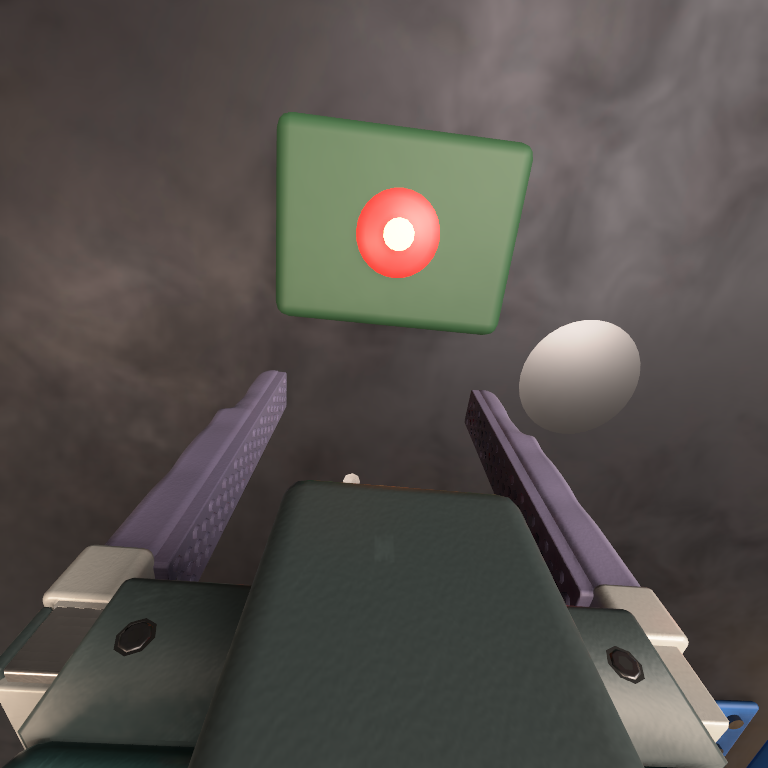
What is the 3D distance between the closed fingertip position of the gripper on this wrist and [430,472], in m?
0.139

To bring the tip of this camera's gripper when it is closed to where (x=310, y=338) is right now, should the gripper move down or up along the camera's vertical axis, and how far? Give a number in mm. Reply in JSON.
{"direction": "up", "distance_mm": 36}

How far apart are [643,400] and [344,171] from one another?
0.828 ft

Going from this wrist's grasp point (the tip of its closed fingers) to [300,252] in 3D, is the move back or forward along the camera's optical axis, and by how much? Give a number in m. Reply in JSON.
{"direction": "forward", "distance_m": 0.030}

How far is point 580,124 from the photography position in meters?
0.210

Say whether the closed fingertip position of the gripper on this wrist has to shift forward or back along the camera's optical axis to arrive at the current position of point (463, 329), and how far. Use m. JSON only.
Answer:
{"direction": "forward", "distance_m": 0.049}

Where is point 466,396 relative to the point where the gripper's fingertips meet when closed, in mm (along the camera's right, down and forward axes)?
(61, 3, 97)

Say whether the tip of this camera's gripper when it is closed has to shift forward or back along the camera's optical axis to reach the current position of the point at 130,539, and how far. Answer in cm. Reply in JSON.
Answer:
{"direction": "back", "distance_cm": 9.3}

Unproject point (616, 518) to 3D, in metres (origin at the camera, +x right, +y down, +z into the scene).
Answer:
(0.191, 0.110, 0.308)

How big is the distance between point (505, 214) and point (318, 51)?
12.9cm

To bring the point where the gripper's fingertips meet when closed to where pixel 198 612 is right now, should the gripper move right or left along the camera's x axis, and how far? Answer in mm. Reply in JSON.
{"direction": "left", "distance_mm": 24}

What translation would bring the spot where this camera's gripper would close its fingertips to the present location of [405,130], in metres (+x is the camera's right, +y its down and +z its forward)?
(0.013, -0.129, 0.014)

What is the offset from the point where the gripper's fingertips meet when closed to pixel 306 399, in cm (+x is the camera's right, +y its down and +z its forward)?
(-5.2, 0.5, 9.5)

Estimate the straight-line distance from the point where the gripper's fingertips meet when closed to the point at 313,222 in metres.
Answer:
0.099

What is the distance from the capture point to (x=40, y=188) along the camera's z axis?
0.213 m

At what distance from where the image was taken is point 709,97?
20.7 centimetres

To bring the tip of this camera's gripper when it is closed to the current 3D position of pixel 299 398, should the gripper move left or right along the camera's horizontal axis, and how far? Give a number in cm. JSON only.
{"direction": "left", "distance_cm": 5.6}

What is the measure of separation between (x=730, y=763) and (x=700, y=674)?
0.601 ft

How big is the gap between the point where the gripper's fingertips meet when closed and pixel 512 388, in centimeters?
13.4

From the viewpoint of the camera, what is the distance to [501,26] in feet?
0.634
